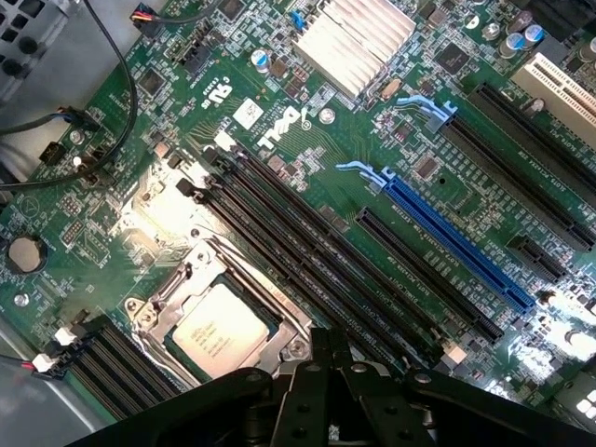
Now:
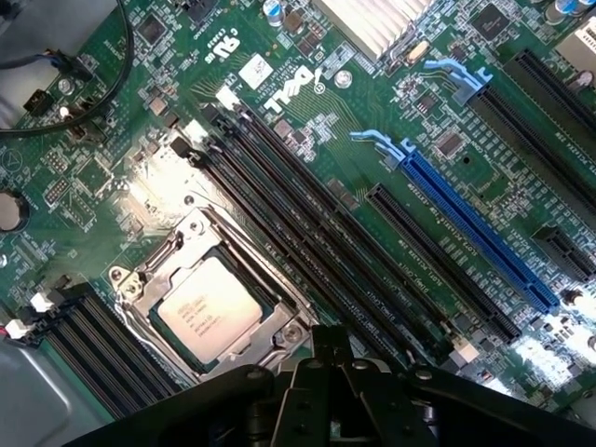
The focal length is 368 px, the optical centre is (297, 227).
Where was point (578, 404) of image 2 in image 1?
[561, 394]
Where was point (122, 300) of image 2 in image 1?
[138, 328]
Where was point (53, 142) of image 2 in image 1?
[67, 188]
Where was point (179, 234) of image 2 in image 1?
[188, 264]
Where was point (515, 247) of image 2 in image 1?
[492, 255]
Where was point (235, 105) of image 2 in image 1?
[231, 146]
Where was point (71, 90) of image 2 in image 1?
[81, 140]
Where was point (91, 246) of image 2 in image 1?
[107, 280]
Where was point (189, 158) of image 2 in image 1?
[193, 196]
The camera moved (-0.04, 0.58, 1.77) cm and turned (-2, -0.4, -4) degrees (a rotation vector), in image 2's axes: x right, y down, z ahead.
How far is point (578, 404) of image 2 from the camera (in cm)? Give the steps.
In image 1: (561, 394)
Lens distortion: small
Without the rotation = (561, 394) rotated by (2, 0.4, 4) degrees = (549, 397)
Shift in x = 549 - 578 = -29 px
Pixels from centre = 549 - 297 = 252 px
Depth = (focal length * move right - pixels from centre * move ahead) / shift = (368 * (-0.04) - 252 * 1.77) / (-29) = (-14.72 - 446.04) / (-29) = -460.76 / (-29) = 15.9 cm
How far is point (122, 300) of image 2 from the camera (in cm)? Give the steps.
In image 1: (138, 328)
Lens distortion: small
Without the rotation = (138, 328) rotated by (2, 0.4, 4) degrees = (136, 303)
Shift in x = 136 - 122 = 14 px
Pixels from centre = 136 - 297 = -161 px
Depth = (focal length * move right - pixels from centre * move ahead) / shift = (368 * (-0.04) - (-161) * 1.77) / 14 = (-14.72 - (-284.97)) / 14 = 270.25 / 14 = 19.3 cm
